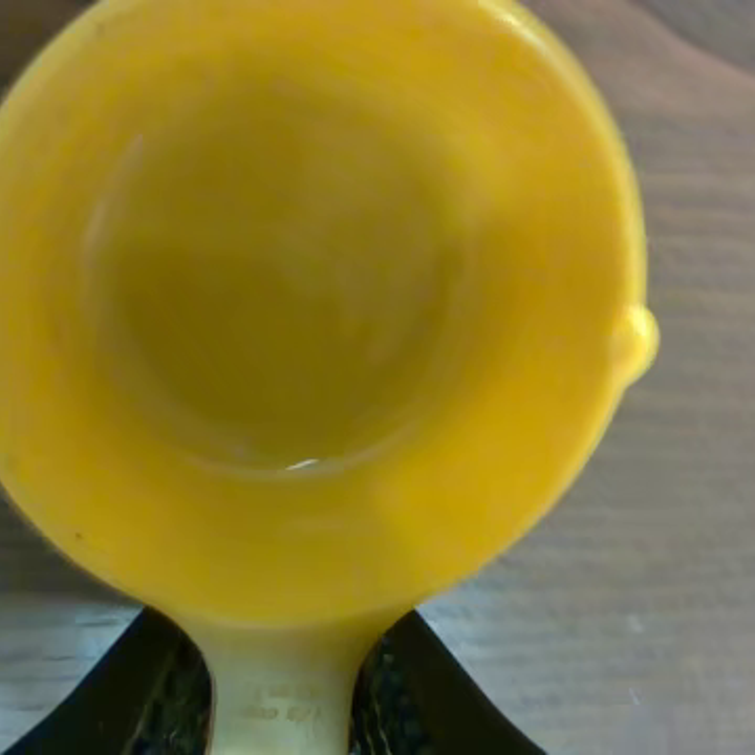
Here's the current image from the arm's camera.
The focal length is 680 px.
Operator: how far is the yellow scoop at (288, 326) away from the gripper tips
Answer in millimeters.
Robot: 41 millimeters, roughly.
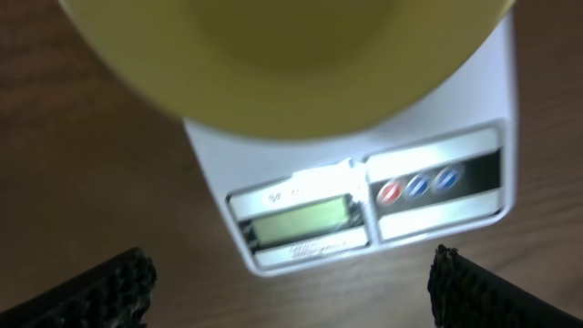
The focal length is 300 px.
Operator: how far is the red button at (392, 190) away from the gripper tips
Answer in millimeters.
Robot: 82 millimeters, roughly.
